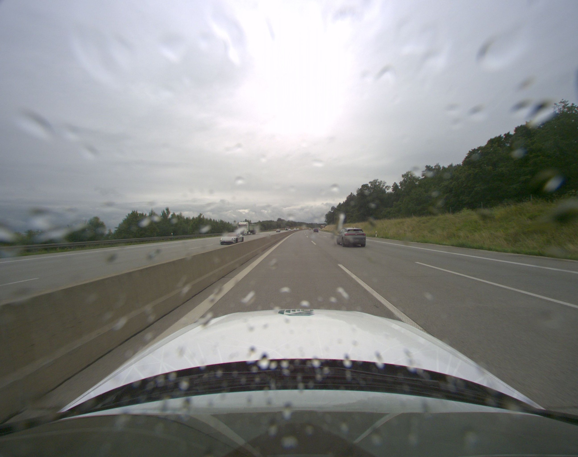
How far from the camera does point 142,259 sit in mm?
13571

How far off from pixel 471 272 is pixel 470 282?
1.83m

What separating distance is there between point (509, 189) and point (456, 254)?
2712cm

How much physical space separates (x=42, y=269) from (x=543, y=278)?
19.7 metres

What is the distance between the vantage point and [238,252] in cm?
923

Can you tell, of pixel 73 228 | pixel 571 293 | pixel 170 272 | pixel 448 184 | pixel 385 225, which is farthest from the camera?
pixel 73 228

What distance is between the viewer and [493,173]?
3004 cm

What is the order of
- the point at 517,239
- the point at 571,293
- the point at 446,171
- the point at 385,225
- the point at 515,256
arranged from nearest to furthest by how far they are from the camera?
the point at 571,293, the point at 515,256, the point at 517,239, the point at 385,225, the point at 446,171

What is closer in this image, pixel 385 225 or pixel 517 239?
pixel 517 239

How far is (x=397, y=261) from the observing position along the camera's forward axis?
9739 mm

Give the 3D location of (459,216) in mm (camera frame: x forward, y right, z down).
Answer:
(26483, 20426, -1322)

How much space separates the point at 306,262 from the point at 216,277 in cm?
433

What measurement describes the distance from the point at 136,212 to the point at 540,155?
2386 inches

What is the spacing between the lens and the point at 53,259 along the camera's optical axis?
1397 centimetres

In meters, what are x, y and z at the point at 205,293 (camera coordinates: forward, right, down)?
(5.13, -2.07, 1.55)

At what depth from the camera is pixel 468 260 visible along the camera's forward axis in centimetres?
973

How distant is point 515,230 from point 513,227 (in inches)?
38.3

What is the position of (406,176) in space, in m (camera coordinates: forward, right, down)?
(79.93, 41.99, -18.33)

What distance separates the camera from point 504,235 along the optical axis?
57.0 ft

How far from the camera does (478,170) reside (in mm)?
30981

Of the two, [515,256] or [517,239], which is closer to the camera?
[515,256]

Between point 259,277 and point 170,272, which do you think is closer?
point 170,272

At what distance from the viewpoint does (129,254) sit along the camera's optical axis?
53.8 ft
